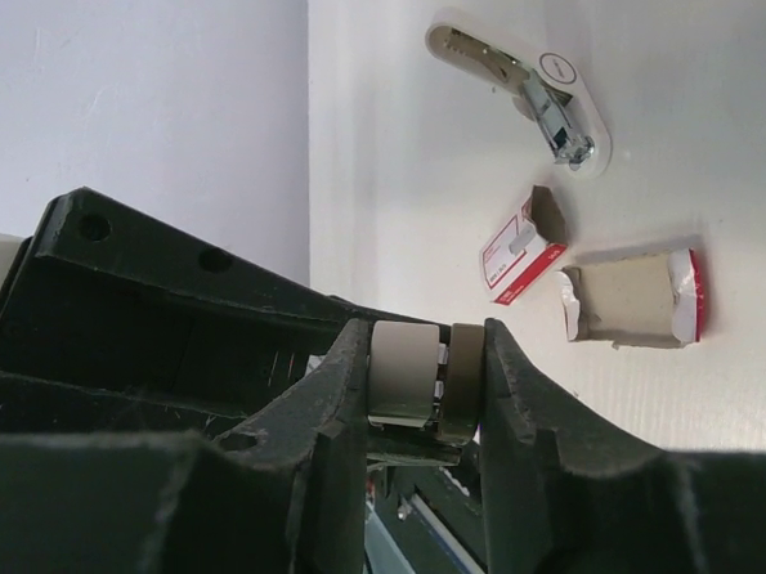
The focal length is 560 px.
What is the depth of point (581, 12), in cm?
27.5
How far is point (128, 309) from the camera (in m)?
0.166
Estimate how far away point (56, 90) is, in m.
0.700
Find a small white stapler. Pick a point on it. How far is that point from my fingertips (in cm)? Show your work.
Where the fingertips would meet: pixel (429, 329), depth ~ 14.9 cm
Small white stapler: pixel (532, 72), depth ~ 27.3 cm
Ahead = object depth - fingertip depth = 27.3 - 14.9 = 12.4 cm
Right of the fingertips ~ 4.9 cm
Down from the fingertips ~ -11.3 cm
Total distance = sqrt(ahead**2 + right**2 + down**2) = sqrt(12.4**2 + 4.9**2 + (-11.3)**2) = 17.5 cm
